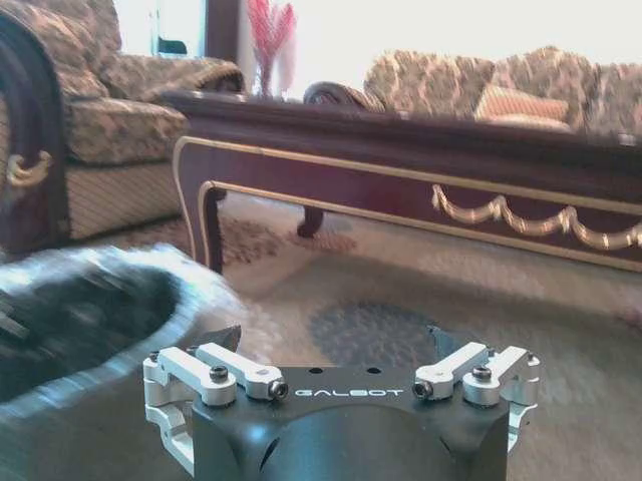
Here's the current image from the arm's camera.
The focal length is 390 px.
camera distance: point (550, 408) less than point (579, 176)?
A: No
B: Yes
A
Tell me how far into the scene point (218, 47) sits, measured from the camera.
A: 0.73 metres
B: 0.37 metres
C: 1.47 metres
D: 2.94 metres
D
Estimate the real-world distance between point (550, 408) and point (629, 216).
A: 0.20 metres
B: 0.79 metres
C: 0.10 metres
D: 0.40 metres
D
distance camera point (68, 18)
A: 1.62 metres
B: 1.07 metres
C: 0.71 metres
A
